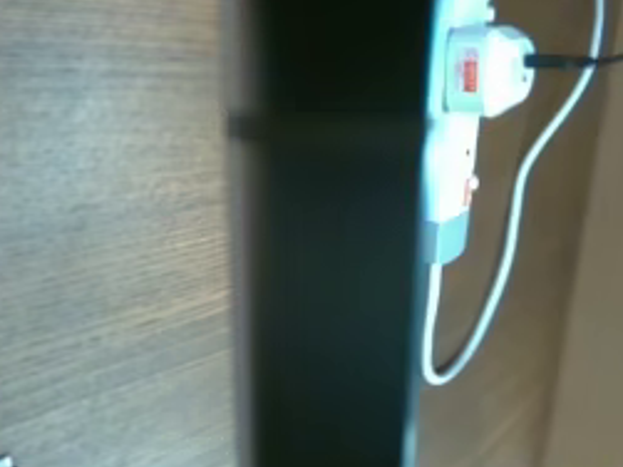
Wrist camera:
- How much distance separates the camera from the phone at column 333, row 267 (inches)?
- Around 1.9 in.
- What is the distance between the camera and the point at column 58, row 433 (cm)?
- It's about 30.3 cm away.
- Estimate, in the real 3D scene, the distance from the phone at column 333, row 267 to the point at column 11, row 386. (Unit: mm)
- About 262 mm, straight-line.
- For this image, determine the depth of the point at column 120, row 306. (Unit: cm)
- It's roughly 31.8 cm from the lens.
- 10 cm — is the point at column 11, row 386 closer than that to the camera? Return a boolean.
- false
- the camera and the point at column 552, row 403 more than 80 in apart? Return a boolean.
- false
